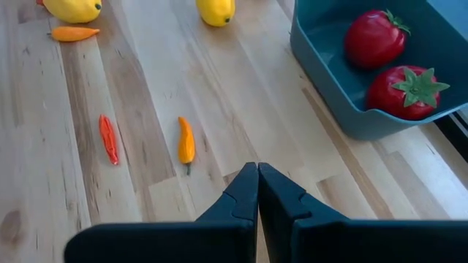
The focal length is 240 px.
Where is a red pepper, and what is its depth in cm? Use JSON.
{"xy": [106, 130], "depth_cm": 25.1}
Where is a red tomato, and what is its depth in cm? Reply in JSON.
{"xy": [376, 36], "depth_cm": 27.2}
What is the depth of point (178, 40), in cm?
32.0
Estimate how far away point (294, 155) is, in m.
0.268
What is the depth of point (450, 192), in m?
0.265
